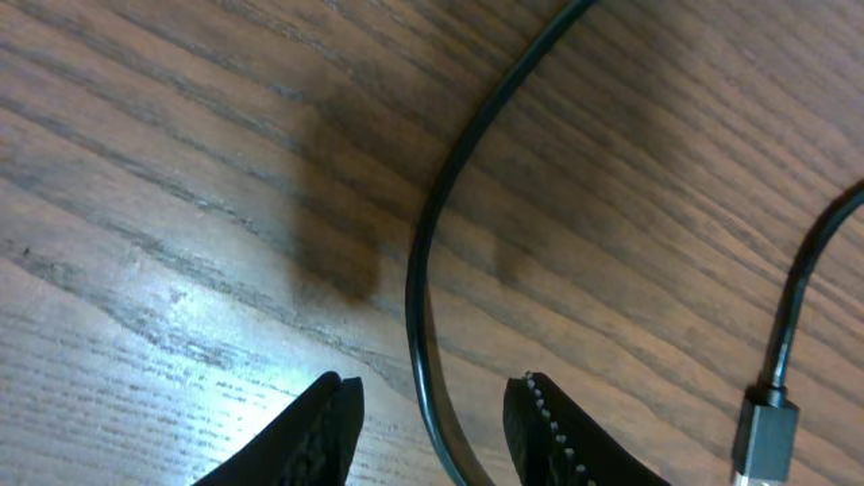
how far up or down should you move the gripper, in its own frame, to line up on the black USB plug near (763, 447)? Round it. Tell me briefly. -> The gripper should go 2 inches down.
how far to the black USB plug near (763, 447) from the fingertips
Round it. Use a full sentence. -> The straight-line distance between the gripper tips and the black USB plug near (763, 447) is 5 inches.
